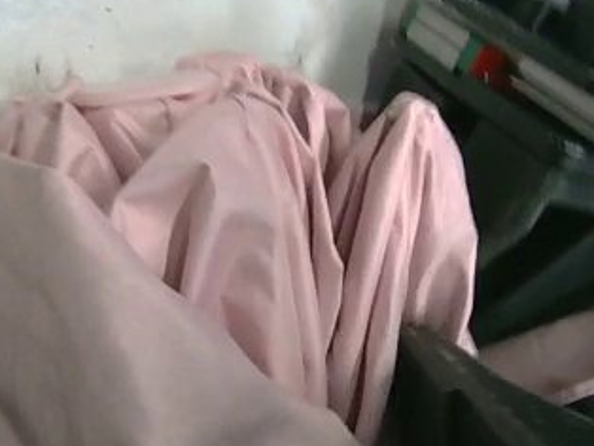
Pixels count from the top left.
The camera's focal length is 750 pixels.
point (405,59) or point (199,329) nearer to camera Point (199,329)
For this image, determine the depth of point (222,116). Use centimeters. ~12.4 cm
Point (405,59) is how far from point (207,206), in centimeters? ~7.0 cm
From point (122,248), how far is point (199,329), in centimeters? ~1.6 cm
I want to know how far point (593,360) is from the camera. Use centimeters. ~15.7 cm
